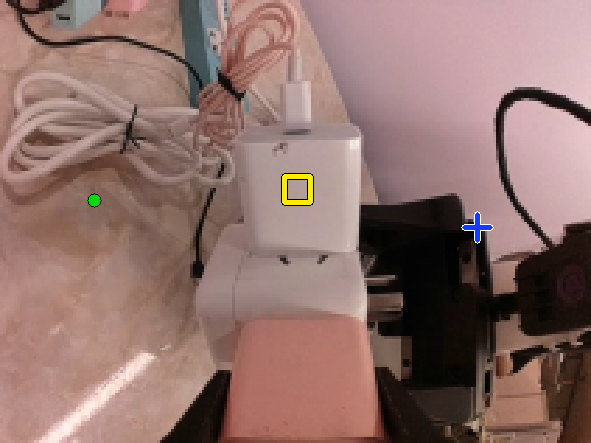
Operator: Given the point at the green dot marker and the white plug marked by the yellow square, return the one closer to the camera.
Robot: The white plug marked by the yellow square is closer.
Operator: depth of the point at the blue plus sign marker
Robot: It's about 16 cm away.
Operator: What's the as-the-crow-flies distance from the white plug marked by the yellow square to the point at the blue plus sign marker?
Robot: Around 12 cm, point to point.
